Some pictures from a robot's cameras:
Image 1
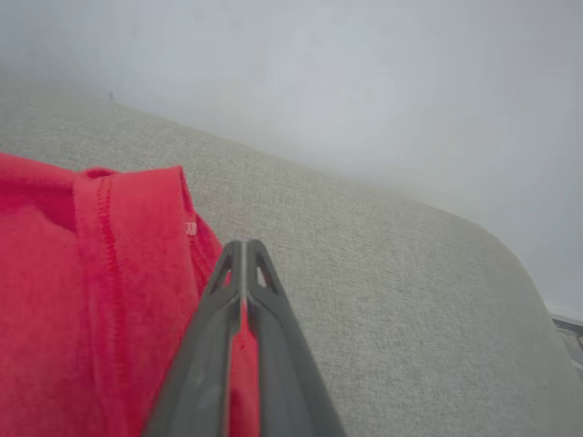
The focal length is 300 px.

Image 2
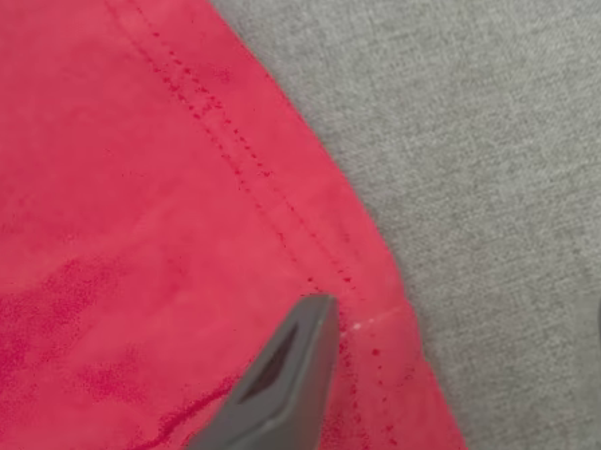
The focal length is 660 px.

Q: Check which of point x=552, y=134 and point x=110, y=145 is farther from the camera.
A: point x=110, y=145
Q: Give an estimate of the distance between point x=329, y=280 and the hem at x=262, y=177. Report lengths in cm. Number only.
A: 3.0
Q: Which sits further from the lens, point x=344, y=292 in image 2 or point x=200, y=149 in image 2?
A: point x=200, y=149 in image 2
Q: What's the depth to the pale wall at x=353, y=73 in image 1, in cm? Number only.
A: 34.8
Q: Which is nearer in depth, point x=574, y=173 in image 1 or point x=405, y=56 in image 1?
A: point x=405, y=56 in image 1
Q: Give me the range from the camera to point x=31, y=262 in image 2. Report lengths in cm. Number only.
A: 15.8
